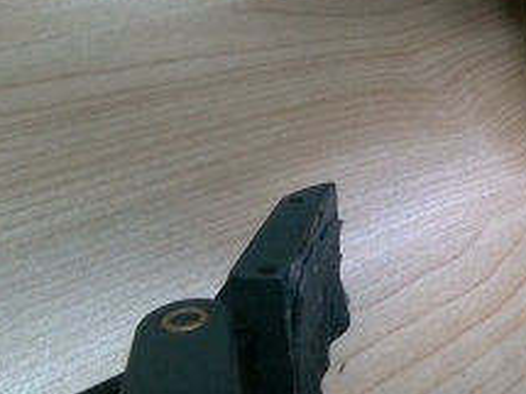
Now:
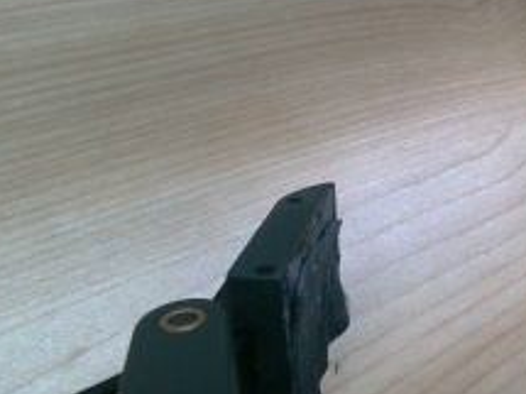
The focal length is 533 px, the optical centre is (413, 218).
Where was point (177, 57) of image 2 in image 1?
[116, 173]
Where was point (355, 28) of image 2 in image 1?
[316, 122]
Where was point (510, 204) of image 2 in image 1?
[485, 312]
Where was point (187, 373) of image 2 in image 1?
on the gripper
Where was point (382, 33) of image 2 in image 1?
[345, 125]
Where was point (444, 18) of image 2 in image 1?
[411, 103]
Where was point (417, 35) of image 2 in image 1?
[382, 125]
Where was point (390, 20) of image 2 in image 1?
[353, 110]
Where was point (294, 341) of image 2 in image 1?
on the gripper
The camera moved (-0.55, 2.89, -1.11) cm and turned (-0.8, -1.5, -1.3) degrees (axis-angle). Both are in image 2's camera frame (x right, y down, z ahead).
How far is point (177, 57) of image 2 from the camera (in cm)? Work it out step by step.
Same point in image 1: (116, 173)
Lens distortion: small
Corrected for the turn = (116, 173) rotated by (0.8, 1.5, 1.3) degrees = (135, 160)
Shift in y = 160 − 57 = 103 px
Pixels from centre = 160 − 218 = -58 px
Depth = (focal length × move down − pixels from centre × move ahead) ÷ shift = (533 × 2.89 − (-58) × (-1.11)) ÷ 103 = (1540.37 − 64.38) ÷ 103 = 1475.99 ÷ 103 = 14.3 cm
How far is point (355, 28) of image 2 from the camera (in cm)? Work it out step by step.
Same point in image 1: (316, 122)
Lens distortion: small
Corrected for the turn = (316, 122) rotated by (0.8, 1.5, 1.3) degrees = (332, 113)
Shift in y = 113 − 28 = 85 px
Pixels from centre = 113 − 218 = -105 px
Depth = (focal length × move down − pixels from centre × move ahead) ÷ shift = (533 × 2.89 − (-105) × (-1.11)) ÷ 85 = (1540.37 − 116.55) ÷ 85 = 1423.82 ÷ 85 = 16.8 cm
